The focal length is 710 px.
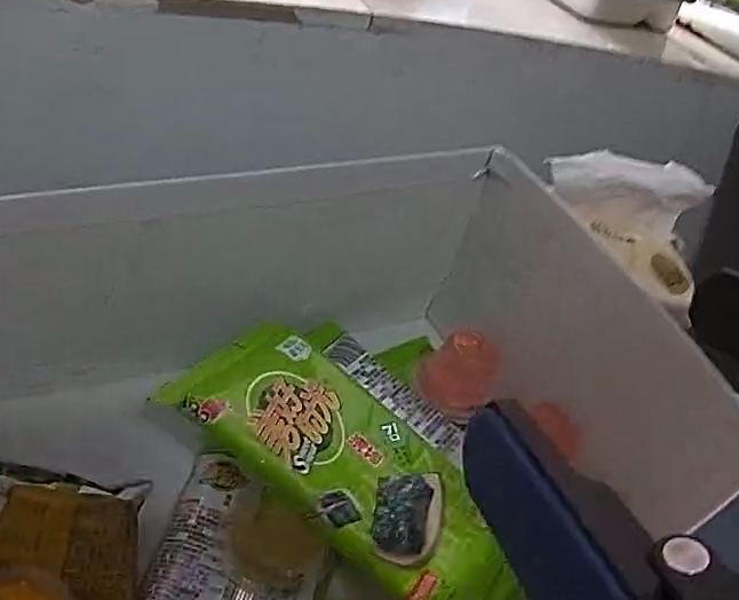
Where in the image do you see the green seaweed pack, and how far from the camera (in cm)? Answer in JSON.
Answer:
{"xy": [341, 475], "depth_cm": 25.1}

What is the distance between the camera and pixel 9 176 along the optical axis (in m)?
0.40

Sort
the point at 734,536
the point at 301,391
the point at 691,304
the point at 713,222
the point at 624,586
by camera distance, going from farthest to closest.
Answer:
the point at 713,222 → the point at 734,536 → the point at 301,391 → the point at 691,304 → the point at 624,586

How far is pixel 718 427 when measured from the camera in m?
0.26

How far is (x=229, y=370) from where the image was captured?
272 mm

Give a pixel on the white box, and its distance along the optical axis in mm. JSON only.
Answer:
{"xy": [77, 281], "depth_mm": 257}

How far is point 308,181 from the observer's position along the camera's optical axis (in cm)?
28.9

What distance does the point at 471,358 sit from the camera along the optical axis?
1.114 ft

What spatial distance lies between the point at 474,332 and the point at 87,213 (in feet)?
0.63

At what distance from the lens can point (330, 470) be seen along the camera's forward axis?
25.1 centimetres

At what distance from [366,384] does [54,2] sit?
27.0 cm

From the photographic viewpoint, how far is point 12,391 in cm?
28.0

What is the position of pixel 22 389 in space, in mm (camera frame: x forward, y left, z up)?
(282, 150, -43)

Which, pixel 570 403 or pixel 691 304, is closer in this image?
pixel 691 304

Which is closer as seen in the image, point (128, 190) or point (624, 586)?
point (624, 586)

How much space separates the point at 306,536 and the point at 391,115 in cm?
31.0

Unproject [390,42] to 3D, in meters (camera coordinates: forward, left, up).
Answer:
(0.447, -0.019, 0.168)

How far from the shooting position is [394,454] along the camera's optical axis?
0.898ft

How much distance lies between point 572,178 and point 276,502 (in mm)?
205
